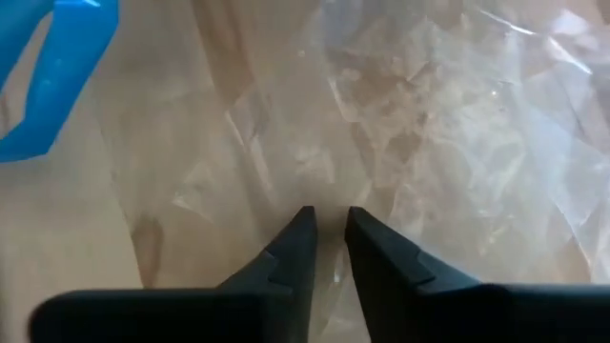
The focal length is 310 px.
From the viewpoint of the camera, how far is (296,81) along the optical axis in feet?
0.356

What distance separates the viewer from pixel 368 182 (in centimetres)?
10.8

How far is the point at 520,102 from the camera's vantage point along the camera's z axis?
0.111m

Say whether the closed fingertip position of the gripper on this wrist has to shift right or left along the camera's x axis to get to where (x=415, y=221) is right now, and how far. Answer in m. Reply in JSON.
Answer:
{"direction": "right", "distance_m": 0.027}

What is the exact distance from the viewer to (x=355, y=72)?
11.0cm

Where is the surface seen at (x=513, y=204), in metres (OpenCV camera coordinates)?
(0.074, 0.011, 0.108)

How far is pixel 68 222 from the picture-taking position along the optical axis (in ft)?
0.318

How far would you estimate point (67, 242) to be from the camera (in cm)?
9.6

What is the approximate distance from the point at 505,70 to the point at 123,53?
134 mm

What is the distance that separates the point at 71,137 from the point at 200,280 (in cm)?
6.2

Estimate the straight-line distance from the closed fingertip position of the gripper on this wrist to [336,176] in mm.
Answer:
17

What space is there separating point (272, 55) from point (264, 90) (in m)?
0.012

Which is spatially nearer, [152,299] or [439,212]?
[152,299]

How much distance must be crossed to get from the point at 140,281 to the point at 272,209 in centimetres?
4.7

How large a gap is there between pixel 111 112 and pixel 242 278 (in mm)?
78

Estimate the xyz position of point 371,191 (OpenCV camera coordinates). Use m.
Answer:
(0.023, 0.007, 0.108)

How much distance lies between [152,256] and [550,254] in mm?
134

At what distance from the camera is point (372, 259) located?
0.079 metres

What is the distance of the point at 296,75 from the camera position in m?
0.109

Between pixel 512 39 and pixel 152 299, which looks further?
pixel 512 39

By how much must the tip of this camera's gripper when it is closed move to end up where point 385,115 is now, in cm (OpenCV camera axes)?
(1.8, -3.8, 0.1)

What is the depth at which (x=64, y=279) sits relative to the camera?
0.095 metres

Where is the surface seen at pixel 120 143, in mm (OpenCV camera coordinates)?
(-61, -9, 102)

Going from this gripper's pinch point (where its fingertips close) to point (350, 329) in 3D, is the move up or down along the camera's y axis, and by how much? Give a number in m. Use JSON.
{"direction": "down", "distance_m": 0.033}
